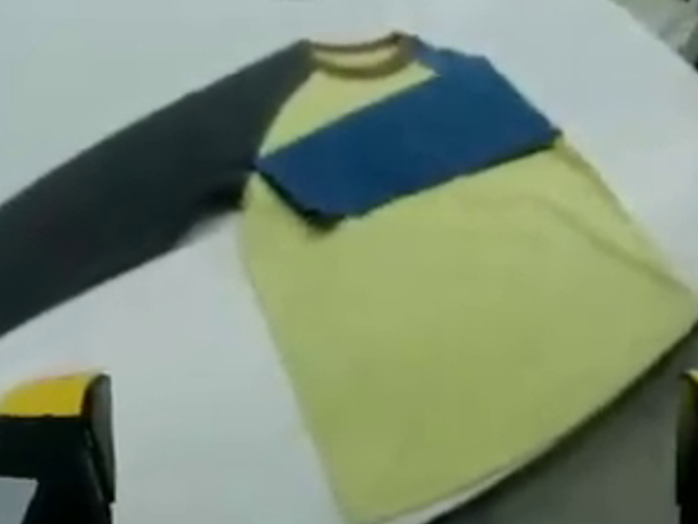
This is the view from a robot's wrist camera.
I need to know: is point x=302, y=96 nearer the camera than point x=587, y=506 is? Return a boolean.
=> False
Tell me the distance between point x=100, y=404 and point x=511, y=170. Answer in a sentence.
=> Point x=100, y=404 and point x=511, y=170 sit about 42.1cm from each other.
Is point x=511, y=170 nearer to the camera than point x=611, y=295, or the other way round? Answer in a sentence.
=> Between point x=611, y=295 and point x=511, y=170, the one closer to the camera is point x=611, y=295.
what depth is point x=362, y=293 at
Answer in a sentence.
=> From the look of it, point x=362, y=293 is 34.4cm from the camera.
How far from the camera would you say point x=100, y=404 is? Answer in a sentence.
=> Measured from the camera, point x=100, y=404 is 9.8cm away.
Depth reading at point x=583, y=110? Answer in a sentence.
=> In camera coordinates, point x=583, y=110 has a depth of 53.7cm.
Please determine how far apart point x=362, y=293 and point x=611, y=295 are. Answer in a sentence.
=> Point x=362, y=293 and point x=611, y=295 sit about 21.6cm from each other.
Any idea how far point x=583, y=110 is from point x=587, y=506? Answer in a sentence.
=> A straight line from point x=583, y=110 to point x=587, y=506 would be 45.9cm long.
